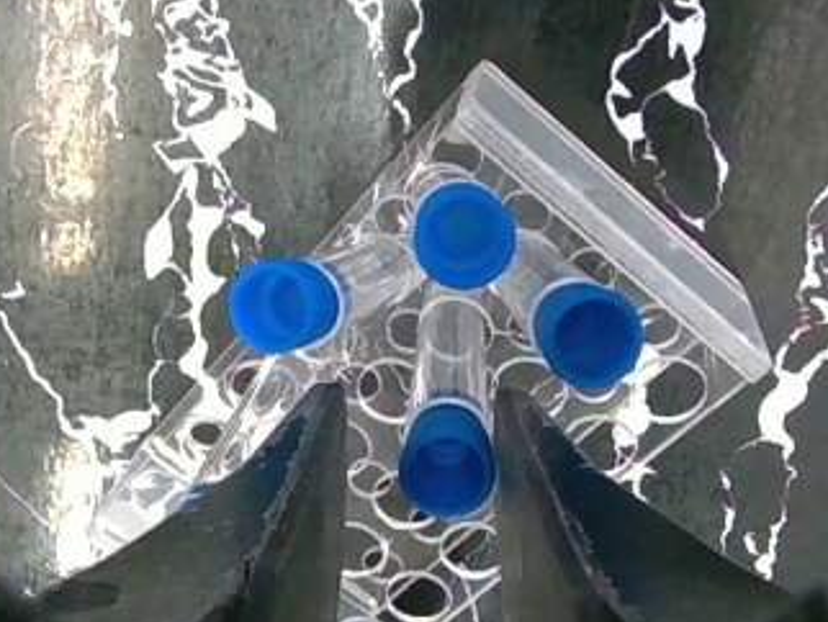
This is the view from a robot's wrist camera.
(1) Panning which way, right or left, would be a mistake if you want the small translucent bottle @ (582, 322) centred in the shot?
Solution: left
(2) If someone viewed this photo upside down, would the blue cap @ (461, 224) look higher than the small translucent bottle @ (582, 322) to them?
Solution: no
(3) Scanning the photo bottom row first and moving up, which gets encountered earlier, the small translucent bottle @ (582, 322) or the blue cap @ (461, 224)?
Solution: the small translucent bottle
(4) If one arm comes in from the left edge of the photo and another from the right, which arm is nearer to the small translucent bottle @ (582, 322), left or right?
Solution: right
